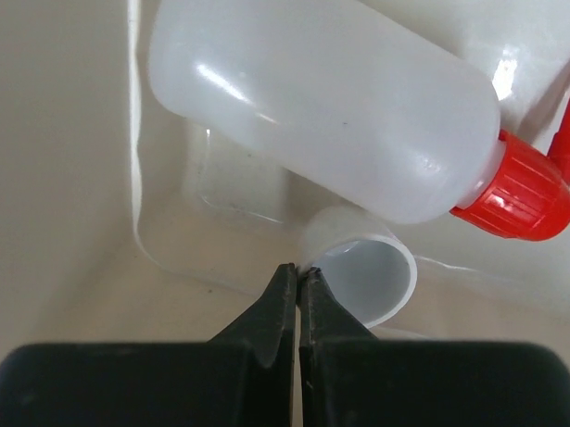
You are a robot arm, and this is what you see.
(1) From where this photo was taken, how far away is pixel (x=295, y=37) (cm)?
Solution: 12.0 centimetres
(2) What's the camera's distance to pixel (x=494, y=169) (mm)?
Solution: 133 millimetres
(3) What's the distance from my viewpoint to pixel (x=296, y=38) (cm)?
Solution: 12.0 centimetres
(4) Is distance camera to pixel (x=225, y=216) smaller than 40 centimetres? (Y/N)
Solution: Y
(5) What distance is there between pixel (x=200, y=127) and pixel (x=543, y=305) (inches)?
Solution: 7.5 inches
